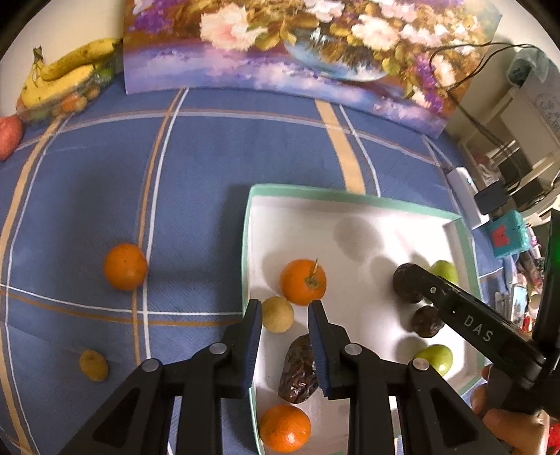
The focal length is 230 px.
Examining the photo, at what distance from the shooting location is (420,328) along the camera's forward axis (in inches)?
6.70

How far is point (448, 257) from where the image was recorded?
0.245 meters

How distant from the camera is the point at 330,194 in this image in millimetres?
198

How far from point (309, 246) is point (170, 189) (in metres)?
0.138

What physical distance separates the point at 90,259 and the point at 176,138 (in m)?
0.150

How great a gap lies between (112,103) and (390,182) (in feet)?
1.322

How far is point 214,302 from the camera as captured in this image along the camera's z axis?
0.529 feet

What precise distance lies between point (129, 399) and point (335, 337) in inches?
3.10

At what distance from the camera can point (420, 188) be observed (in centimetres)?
28.3

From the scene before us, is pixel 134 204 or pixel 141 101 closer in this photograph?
pixel 134 204

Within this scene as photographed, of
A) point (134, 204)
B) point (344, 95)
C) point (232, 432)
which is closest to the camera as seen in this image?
point (232, 432)

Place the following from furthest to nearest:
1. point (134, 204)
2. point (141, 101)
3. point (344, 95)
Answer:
point (344, 95), point (141, 101), point (134, 204)

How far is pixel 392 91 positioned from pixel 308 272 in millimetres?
345

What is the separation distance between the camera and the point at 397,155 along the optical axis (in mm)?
300

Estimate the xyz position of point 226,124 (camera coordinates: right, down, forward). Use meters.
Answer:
(-0.061, -0.120, 0.238)

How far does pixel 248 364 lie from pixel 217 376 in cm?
1.3

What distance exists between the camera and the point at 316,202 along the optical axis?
0.672 ft

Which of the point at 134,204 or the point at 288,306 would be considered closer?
the point at 288,306

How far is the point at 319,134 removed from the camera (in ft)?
0.870

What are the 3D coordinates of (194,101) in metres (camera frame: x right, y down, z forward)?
(-0.111, -0.168, 0.248)

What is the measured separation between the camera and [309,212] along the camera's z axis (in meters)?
0.212

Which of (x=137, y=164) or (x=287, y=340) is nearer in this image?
(x=287, y=340)

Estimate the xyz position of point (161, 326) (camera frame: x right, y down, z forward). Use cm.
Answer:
(-9.1, 7.4, 14.3)
